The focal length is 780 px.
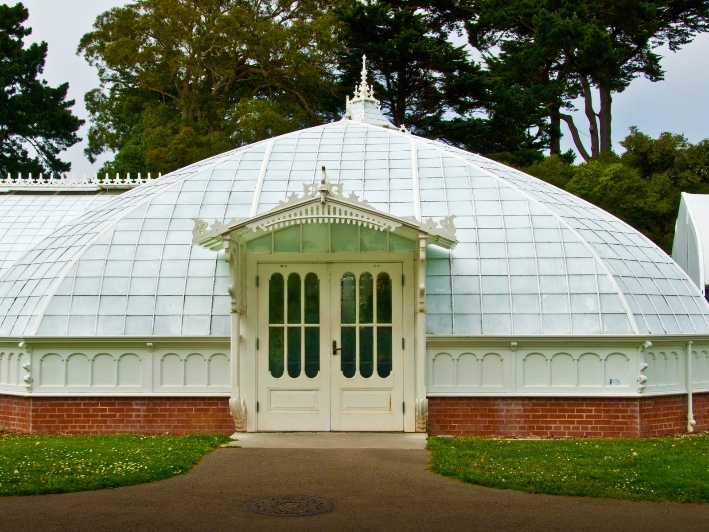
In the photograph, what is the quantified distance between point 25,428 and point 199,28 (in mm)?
27905

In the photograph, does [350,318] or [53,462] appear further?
[350,318]

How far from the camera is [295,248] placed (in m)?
11.5

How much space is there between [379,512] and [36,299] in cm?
728

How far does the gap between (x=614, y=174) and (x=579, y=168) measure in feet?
5.71

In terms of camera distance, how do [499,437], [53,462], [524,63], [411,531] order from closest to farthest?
[411,531], [53,462], [499,437], [524,63]

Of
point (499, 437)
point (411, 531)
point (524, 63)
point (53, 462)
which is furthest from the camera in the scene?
point (524, 63)

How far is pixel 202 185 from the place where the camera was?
1374 centimetres

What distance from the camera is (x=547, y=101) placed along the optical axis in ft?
119

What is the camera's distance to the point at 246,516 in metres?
7.10

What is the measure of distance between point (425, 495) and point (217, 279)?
5.52 meters

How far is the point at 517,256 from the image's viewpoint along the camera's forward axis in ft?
40.2

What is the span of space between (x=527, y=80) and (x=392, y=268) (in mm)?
29042

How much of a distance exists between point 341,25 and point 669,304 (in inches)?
1021

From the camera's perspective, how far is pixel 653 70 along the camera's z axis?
127ft

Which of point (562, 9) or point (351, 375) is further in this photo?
point (562, 9)

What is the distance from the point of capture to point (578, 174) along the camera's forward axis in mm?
32130

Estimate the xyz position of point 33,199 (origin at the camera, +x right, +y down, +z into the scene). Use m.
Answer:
(-9.70, -2.00, 23.42)

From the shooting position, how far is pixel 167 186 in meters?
13.8

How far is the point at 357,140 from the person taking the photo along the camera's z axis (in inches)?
590

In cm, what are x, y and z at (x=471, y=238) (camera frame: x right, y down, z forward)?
(187, -44, 1251)

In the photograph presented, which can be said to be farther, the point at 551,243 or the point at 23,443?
the point at 551,243

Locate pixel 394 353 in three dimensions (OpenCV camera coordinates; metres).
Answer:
(0.59, 1.27, 11.43)
